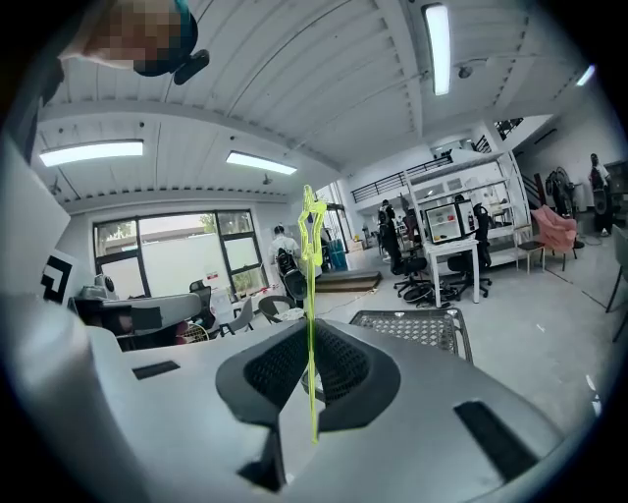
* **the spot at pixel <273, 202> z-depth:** 413.0 centimeters
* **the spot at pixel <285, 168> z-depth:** 224.8 centimeters
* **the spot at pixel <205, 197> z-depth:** 255.0 centimeters
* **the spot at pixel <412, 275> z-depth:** 230.5 centimeters
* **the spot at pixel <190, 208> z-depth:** 252.4 centimeters
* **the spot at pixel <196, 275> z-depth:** 262.0 centimeters
